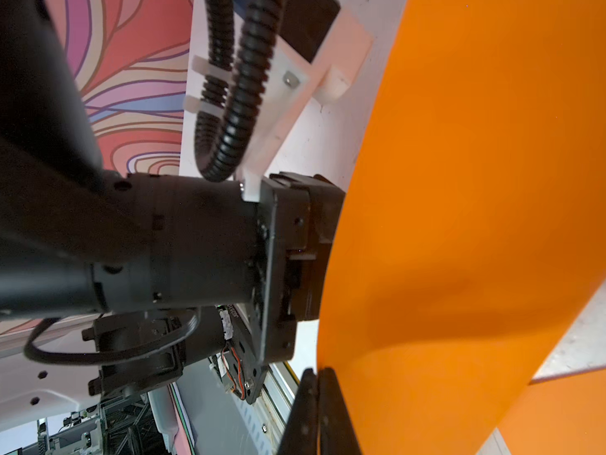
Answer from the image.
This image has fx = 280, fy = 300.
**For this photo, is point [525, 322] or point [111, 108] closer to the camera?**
Point [525, 322] is closer.

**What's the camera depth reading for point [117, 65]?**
About 455 mm from the camera.

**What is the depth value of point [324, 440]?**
The depth is 65 mm.

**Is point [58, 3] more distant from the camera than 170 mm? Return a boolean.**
true

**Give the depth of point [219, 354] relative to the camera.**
It's roughly 414 mm from the lens.

